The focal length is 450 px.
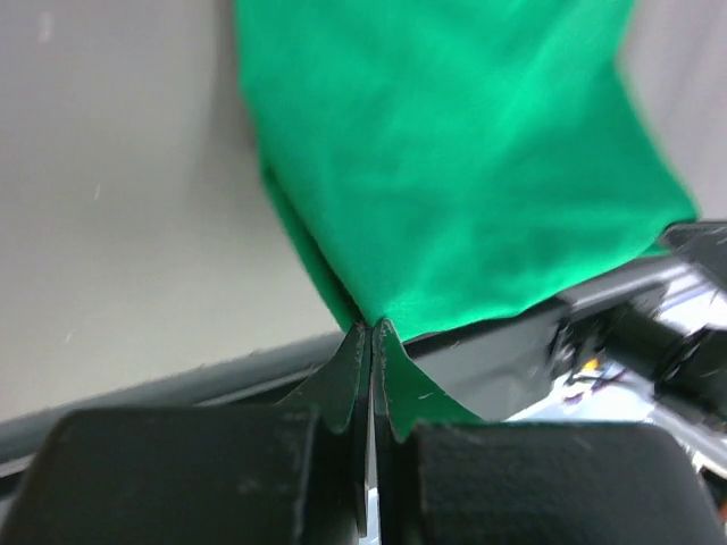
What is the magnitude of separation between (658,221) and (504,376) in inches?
7.93

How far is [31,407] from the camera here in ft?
0.596

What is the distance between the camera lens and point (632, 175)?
24.0 centimetres

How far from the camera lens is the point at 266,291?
0.722 ft

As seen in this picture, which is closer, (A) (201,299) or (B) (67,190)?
(B) (67,190)

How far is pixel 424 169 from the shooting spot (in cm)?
21.6

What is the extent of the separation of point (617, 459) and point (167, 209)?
0.180 meters

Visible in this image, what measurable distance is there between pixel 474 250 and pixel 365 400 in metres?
0.149

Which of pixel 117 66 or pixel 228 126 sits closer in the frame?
pixel 117 66

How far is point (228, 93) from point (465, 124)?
0.118 metres

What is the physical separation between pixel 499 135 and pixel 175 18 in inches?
6.43

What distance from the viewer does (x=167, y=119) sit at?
0.162 meters

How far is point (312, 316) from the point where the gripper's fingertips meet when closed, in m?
0.101

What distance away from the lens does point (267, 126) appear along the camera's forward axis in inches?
6.84

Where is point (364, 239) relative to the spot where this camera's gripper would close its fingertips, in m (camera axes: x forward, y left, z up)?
(0.037, 0.003, 0.033)

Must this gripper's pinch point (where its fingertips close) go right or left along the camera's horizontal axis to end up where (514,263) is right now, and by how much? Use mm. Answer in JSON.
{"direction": "right", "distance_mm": 71}

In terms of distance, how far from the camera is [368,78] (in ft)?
0.629

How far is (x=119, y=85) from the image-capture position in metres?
0.150

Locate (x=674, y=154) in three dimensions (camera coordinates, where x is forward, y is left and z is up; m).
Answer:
(0.395, -0.275, 0.107)

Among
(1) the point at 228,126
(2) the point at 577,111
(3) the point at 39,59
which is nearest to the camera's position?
(3) the point at 39,59

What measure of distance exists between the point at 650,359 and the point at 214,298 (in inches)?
15.52

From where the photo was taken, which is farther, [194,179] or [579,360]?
[579,360]

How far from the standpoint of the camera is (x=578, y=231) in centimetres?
23.0

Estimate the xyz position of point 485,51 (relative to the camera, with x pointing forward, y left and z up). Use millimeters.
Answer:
(217, -57, 109)

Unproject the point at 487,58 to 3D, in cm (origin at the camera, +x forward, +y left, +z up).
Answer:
(21.9, -5.9, 10.7)

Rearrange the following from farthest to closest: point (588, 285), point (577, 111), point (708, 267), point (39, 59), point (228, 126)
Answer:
point (588, 285) → point (577, 111) → point (708, 267) → point (228, 126) → point (39, 59)

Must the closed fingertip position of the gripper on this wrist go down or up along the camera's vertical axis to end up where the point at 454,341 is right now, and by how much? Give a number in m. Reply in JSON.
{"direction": "down", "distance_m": 0.032}
